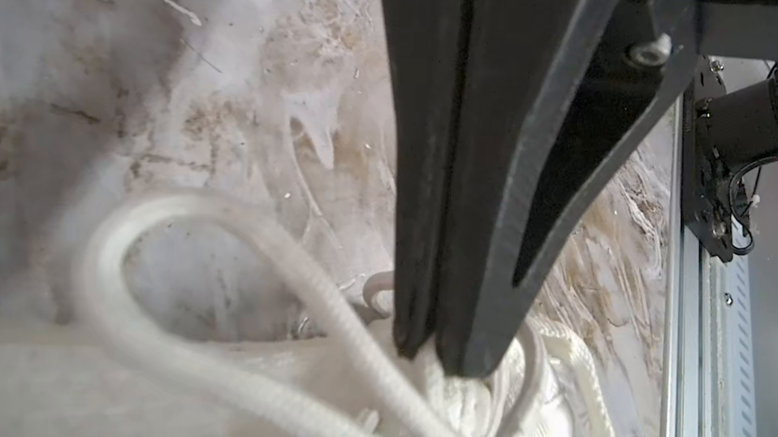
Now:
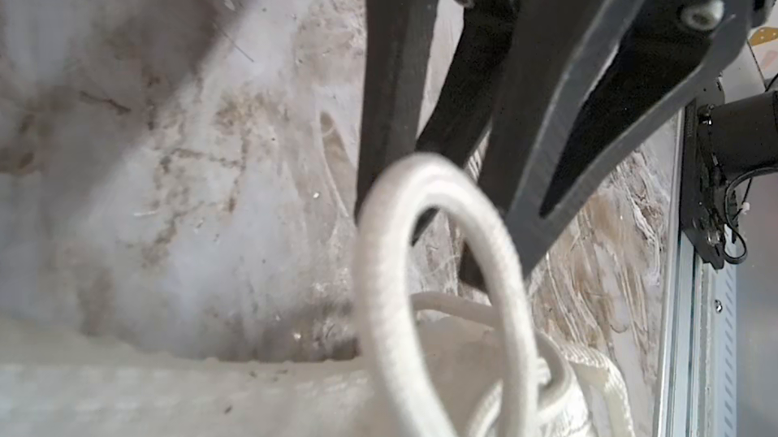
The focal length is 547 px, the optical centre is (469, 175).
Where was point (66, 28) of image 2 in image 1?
[37, 48]
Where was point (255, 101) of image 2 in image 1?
[223, 109]
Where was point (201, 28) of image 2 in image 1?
[169, 43]
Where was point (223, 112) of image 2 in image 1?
[192, 120]
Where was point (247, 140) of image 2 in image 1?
[216, 145]
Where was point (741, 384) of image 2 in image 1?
[760, 379]
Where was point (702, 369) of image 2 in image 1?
[714, 364]
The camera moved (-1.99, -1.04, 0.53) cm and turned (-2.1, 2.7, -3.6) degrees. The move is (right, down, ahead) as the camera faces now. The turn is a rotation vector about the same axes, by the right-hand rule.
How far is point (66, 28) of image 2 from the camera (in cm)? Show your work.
Match in image 1: (37, 48)
Lens distortion: small, but non-square pixels can throw off triangulation
Depth by eye ≈ 12.6 cm
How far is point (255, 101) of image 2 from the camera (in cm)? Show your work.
Match in image 1: (223, 109)
Lens distortion: small
Corrected for the turn = (223, 109) rotated by (2.1, -2.7, 3.6) degrees = (195, 70)
Shift in x = 195 − 255 = -60 px
Pixels from centre = 195 − 469 = -274 px
Depth = (focal length × move right − pixels from centre × move ahead) / shift = (547 × (-1.99) − (-274) × 0.53) / (-60) = (-1088.53 − (-145.22)) / (-60) = -943.31 / (-60) = 15.7 cm
